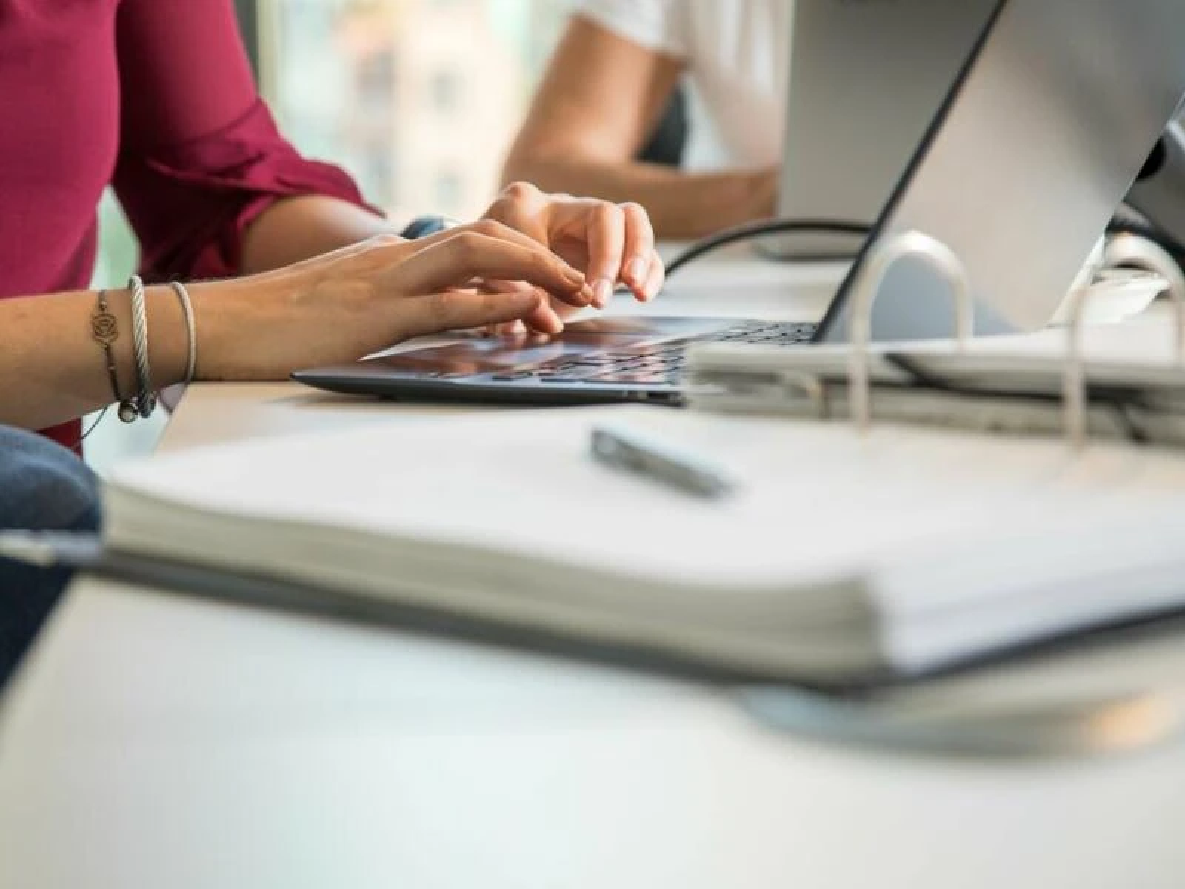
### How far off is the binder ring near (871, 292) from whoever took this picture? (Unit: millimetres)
Maybe 831 millimeters.

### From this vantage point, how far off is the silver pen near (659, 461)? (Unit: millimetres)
Maybe 810 millimeters.

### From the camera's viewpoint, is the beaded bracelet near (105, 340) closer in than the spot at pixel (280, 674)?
Nope.

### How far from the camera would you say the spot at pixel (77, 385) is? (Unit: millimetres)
It's about 1251 millimeters away.

